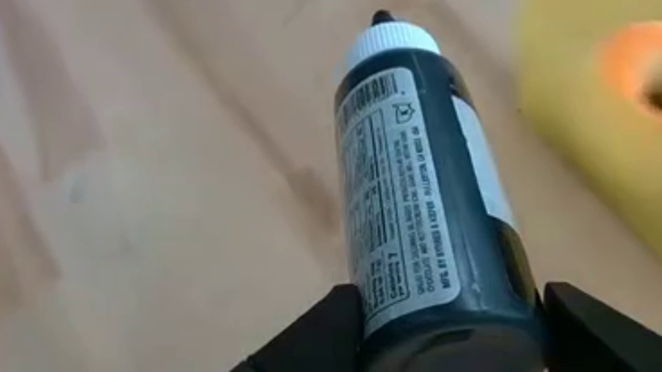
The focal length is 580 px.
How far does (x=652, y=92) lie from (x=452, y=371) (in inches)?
7.90

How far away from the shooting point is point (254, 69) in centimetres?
29.7

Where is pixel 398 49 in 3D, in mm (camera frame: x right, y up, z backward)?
(17, 32, -141)

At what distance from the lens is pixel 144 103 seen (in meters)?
0.295

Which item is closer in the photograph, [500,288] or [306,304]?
[500,288]

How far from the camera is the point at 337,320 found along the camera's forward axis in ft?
0.290

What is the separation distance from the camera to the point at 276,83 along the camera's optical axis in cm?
29.2

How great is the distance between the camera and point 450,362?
97mm

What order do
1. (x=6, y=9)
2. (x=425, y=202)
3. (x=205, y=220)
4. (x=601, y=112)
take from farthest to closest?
(x=6, y=9) → (x=205, y=220) → (x=601, y=112) → (x=425, y=202)

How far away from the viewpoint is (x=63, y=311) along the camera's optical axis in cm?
25.3

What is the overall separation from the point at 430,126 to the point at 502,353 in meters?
0.049

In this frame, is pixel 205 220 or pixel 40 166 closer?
pixel 205 220

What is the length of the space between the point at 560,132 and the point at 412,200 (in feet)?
0.524

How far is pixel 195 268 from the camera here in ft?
0.836

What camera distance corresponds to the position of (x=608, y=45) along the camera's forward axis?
248mm

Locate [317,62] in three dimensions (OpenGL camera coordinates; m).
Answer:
(-0.005, 0.061, -0.296)

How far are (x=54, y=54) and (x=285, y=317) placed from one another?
0.182 metres
